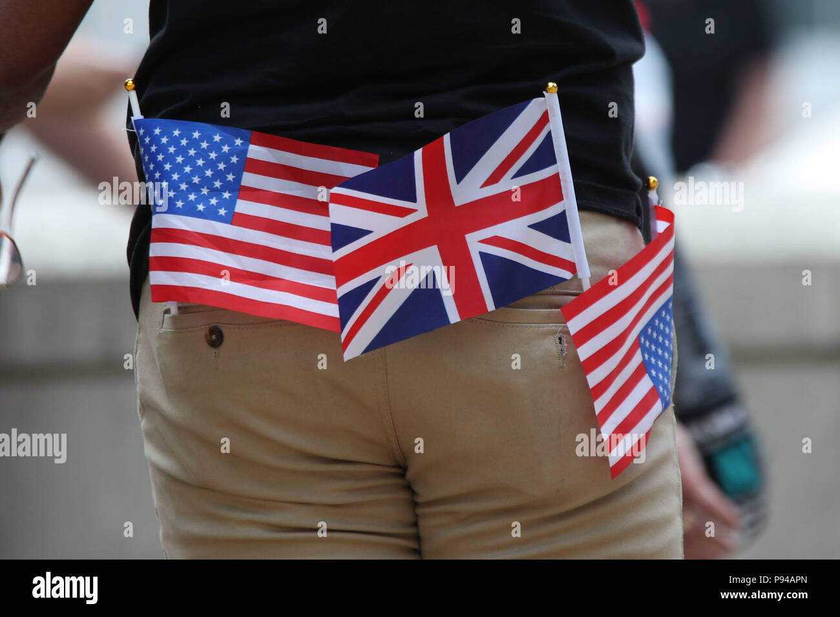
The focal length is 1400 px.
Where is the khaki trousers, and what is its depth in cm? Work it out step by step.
Location: (395, 439)
Opposite edges: (143, 426), (672, 455)
Size in pixels = √((672 − 143)² + (455 − 426)²) = 530 px
True size ≈ 38.0 cm
Distance = focal length × true size ÷ size in pixels = 1400 × 38.0 ÷ 530 = 100.4 cm
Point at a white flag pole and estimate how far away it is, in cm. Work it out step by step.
Location: (139, 116)
Opposite edges: (128, 79), (174, 314)
Size in pixels = √((174 − 128)² + (314 − 79)²) = 239 px
True size ≈ 18.3 cm
Distance = focal length × true size ÷ size in pixels = 1400 × 18.3 ÷ 239 = 107.2 cm
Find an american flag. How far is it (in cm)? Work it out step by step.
Location: (630, 345)
Opposite edges: (612, 476), (658, 206)
Size in pixels = √((658 − 612)² + (476 − 206)²) = 274 px
True size ≈ 20.1 cm
Distance = focal length × true size ÷ size in pixels = 1400 × 20.1 ÷ 274 = 102.7 cm
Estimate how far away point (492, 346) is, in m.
0.984
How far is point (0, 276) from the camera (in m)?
1.170
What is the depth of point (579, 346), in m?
0.985
